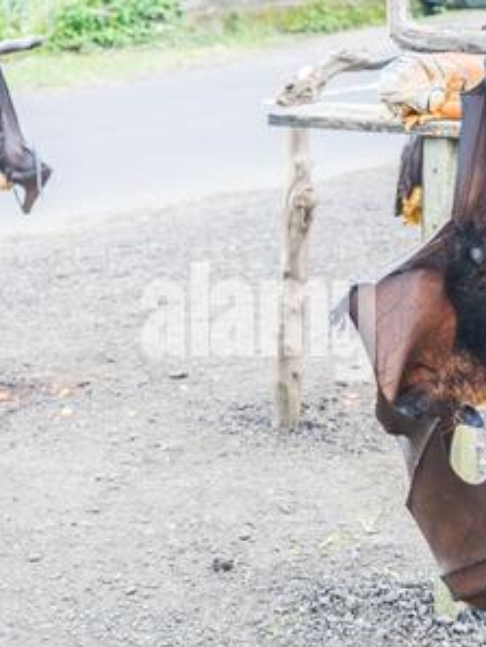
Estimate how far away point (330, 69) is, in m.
5.273
